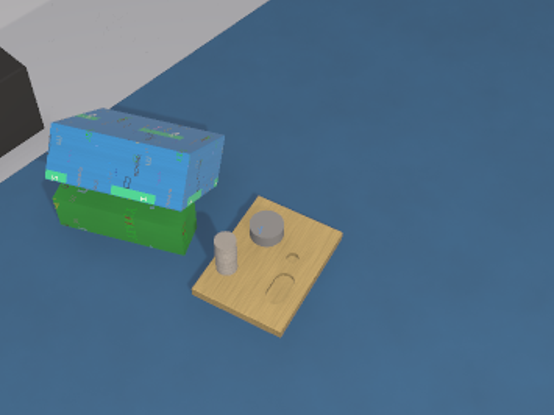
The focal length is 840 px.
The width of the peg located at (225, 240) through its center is 18 millimetres.
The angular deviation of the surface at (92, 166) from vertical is 38°.
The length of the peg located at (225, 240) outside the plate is 37 millimetres.
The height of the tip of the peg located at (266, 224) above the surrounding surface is 12 millimetres.
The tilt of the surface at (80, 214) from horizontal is 90°.
